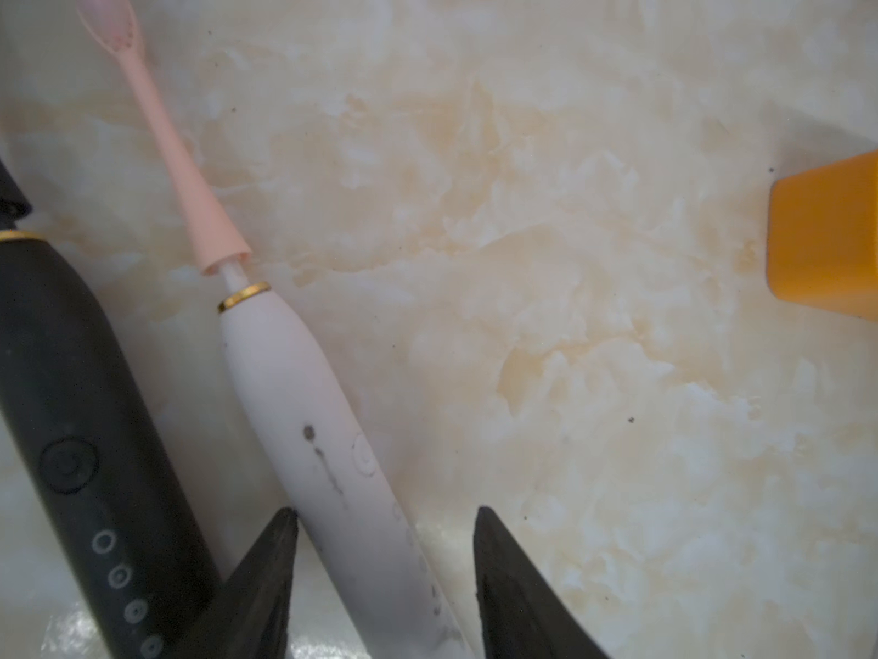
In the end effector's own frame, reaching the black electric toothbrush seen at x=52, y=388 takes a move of seven centimetres left, four centimetres up and zero centimetres forward.
